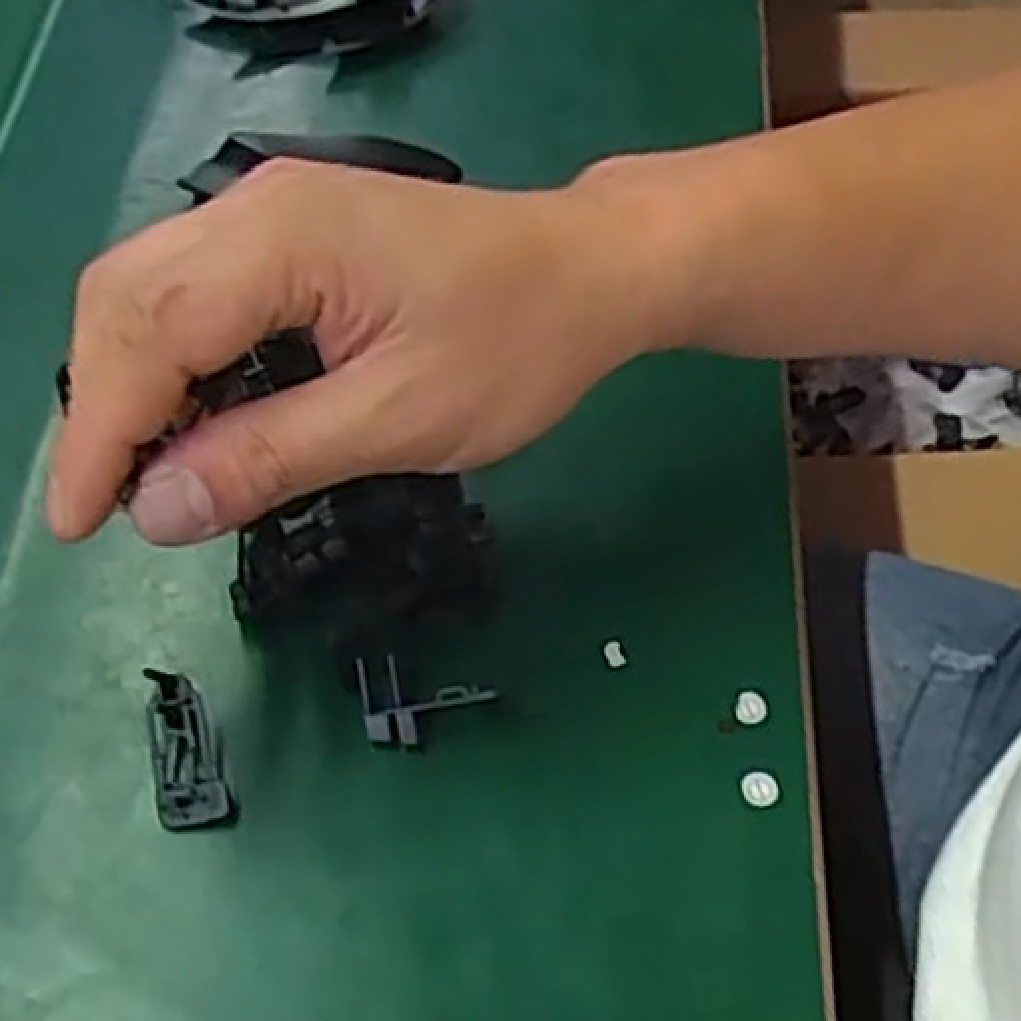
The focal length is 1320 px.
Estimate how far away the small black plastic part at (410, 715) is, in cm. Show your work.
Opposite edges: (356, 658), (495, 704)
Physical span ≈ 4.3 cm
Apparent span = √((495 − 356)² + (704 − 658)²) = 146 px
Distance from the camera = focal length × physical span / apparent span = 1320 × 4.3 / 146 = 38.9 cm
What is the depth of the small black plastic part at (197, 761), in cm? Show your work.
Opposite edges: (175, 672), (201, 832)
Physical span ≈ 4.5 cm
Apparent span = √((201 − 175)² + (832 − 672)²) = 162 px
Distance from the camera = focal length × physical span / apparent span = 1320 × 4.5 / 162 = 36.7 cm
